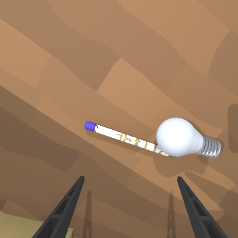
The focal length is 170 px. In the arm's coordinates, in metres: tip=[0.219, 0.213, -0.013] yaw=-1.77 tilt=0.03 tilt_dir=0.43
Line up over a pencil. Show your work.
Pencil: pixel (123, 138)
Spot straight below the gripper: (131, 162)
Gap right in the image ≈ -0.006 m
Gap up in the image ≈ 0.030 m
Image right, in the arm's axes = (cos(yaw), sin(yaw)) = (cos(-1.77), sin(-1.77)) = (-0.198, -0.980)
Image up, in the arm's axes = (-sin(yaw), cos(yaw)) = (0.980, -0.198)
Move = gap right × image right + gap up × image up = -0.006 × (-0.198, -0.980) + 0.030 × (0.980, -0.198) = (0.031, 0.000) m
Target = tip + move = (0.219, 0.213) + (0.031, 0.000) = (0.250, 0.213) m
Length of the move = √(0.031² + 0.000²) = 0.031 m
Lined up to begin with (within 0.02 m)? 0.031 ≥ 0.02, so no
